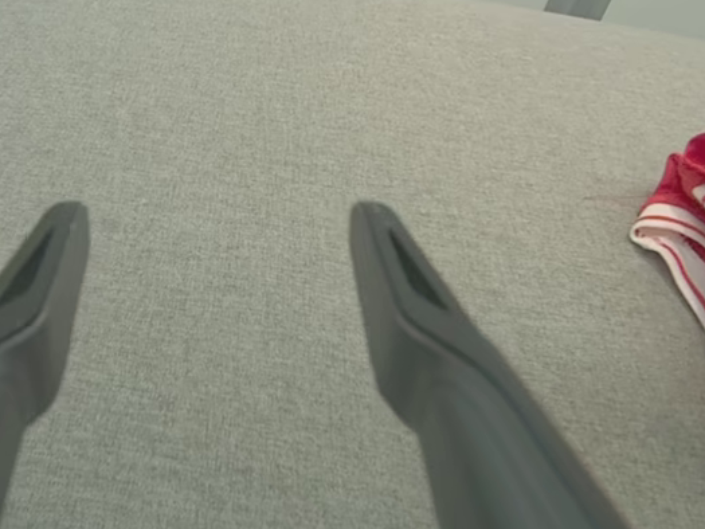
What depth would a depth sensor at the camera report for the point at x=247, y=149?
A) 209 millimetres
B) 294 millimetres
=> B)
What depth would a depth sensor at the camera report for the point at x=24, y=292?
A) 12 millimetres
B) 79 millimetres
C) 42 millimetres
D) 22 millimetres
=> B)
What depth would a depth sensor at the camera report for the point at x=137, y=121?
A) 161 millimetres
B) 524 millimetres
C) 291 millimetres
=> C)
